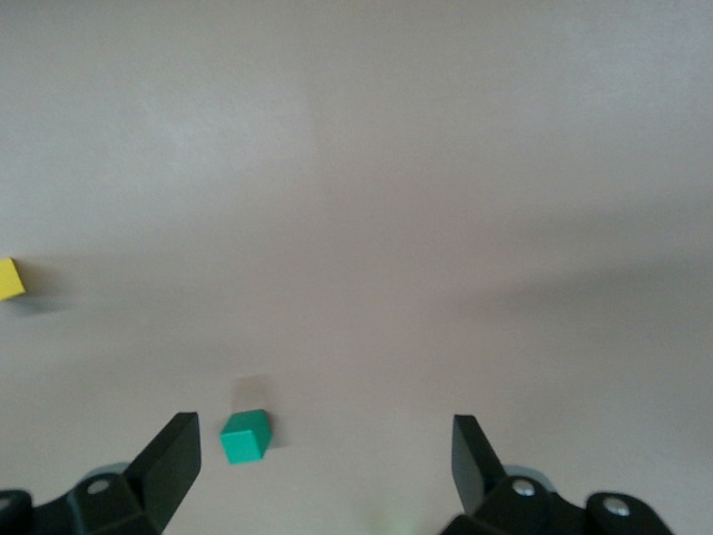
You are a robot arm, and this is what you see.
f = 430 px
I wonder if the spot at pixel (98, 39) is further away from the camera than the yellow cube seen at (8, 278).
no
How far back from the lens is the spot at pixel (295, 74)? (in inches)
about 19.3 in
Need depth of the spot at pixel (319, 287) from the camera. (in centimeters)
about 55.4 cm
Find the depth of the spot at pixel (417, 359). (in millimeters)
about 569 mm
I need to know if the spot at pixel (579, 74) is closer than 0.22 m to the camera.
no
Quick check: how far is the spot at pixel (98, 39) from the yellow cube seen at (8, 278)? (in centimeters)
about 33.5 cm
